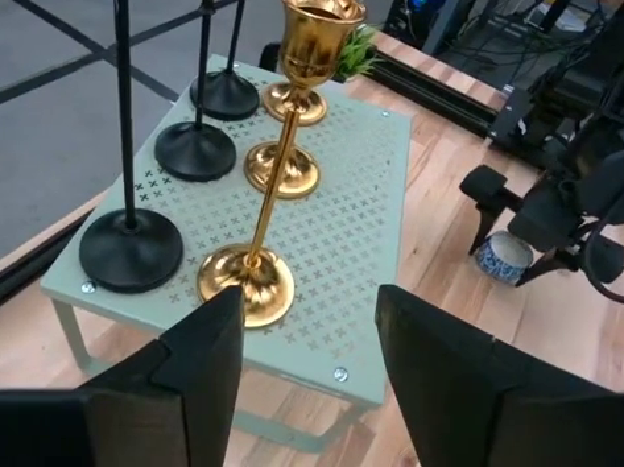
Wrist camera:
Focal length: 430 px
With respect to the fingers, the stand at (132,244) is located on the left.
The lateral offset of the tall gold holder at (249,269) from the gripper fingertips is 1.1 inches to the left.
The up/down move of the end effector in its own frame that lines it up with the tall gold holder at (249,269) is 2.6 inches down.
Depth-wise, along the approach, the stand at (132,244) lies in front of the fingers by 6.4 inches.
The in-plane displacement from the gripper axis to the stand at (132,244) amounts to 4.0 inches to the left and 1.8 inches down.
